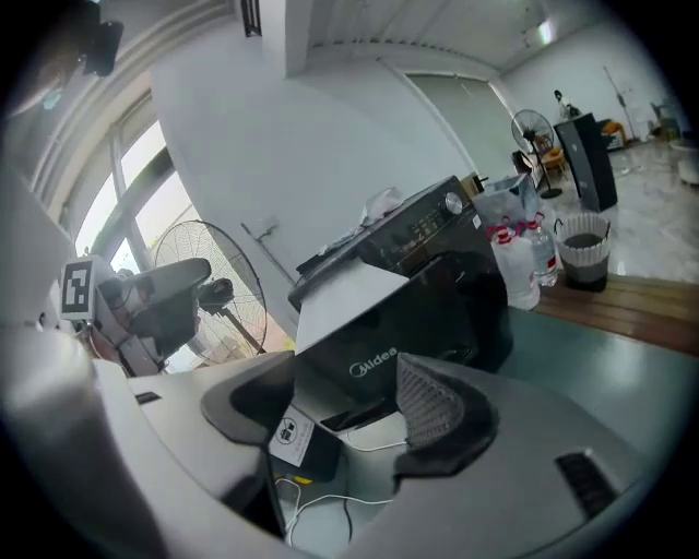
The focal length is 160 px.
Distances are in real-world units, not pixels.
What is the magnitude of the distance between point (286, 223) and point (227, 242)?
41.3 centimetres

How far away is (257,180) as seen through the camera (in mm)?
939

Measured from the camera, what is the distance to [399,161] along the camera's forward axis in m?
1.16

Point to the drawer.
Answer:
(347, 292)

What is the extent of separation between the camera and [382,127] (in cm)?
109.8

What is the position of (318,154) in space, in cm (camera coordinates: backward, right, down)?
(-101.0, -21.4, -86.3)

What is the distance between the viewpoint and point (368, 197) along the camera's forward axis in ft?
3.67

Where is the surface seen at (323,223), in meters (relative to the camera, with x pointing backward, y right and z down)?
(-1.066, -0.164, -0.350)

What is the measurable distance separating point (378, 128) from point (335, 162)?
0.54 m

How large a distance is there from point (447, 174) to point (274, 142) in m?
1.50

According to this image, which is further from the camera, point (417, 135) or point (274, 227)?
point (417, 135)

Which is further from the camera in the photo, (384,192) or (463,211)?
(384,192)

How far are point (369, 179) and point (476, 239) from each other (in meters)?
0.94

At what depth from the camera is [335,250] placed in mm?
616

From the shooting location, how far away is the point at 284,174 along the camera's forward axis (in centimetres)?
97.5

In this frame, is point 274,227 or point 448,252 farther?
point 274,227

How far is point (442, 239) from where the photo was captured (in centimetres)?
39.9

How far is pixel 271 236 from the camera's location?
100.0 cm
